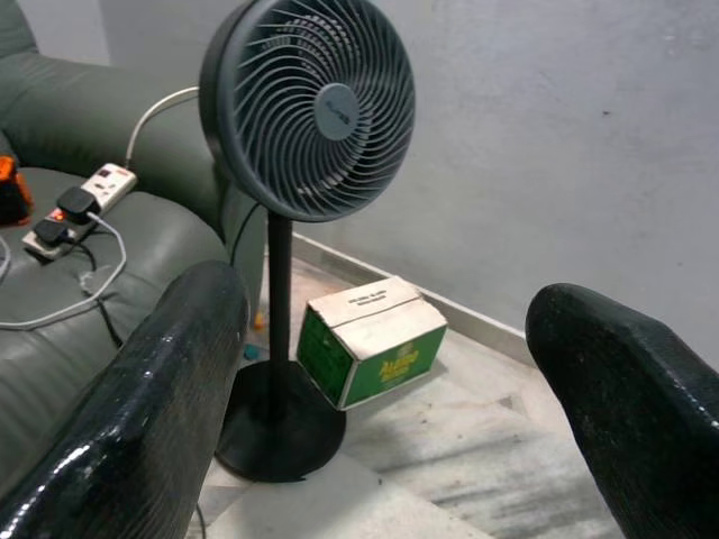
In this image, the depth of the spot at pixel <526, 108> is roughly 96cm.
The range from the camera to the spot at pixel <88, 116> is 85cm.
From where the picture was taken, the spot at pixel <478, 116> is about 101cm away.
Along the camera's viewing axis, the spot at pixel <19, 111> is 88cm out.
